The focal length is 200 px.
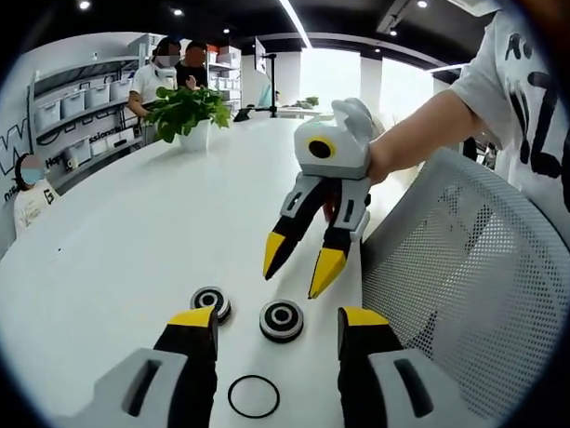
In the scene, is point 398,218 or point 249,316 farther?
point 398,218

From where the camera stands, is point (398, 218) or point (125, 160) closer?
point (398, 218)

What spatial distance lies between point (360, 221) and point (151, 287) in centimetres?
26.2

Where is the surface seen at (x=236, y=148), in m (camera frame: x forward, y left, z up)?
(0.730, 0.190, 0.259)

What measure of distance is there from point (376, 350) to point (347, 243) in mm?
116

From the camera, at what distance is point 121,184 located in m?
0.49

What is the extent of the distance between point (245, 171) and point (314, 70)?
17.670 ft

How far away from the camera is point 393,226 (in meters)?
0.24

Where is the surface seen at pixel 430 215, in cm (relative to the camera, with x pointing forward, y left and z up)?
(18.7, -17.3, 0.0)

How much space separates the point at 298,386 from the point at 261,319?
74 mm

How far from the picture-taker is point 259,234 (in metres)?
0.30

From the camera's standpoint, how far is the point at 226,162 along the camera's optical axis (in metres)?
0.58

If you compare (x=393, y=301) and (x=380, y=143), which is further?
(x=380, y=143)

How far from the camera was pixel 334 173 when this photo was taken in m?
0.21

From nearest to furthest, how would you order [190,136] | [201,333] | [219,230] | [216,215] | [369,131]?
[201,333]
[369,131]
[219,230]
[216,215]
[190,136]

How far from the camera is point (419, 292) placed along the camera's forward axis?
159 millimetres

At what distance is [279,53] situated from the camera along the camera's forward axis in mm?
4229

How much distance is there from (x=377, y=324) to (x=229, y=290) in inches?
6.91

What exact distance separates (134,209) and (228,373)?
405mm

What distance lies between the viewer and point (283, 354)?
0.491ft

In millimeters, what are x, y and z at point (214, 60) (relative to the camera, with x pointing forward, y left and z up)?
(2747, 1359, 2972)

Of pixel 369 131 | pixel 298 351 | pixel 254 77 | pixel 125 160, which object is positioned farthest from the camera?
pixel 254 77

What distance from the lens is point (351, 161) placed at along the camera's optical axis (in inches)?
7.16
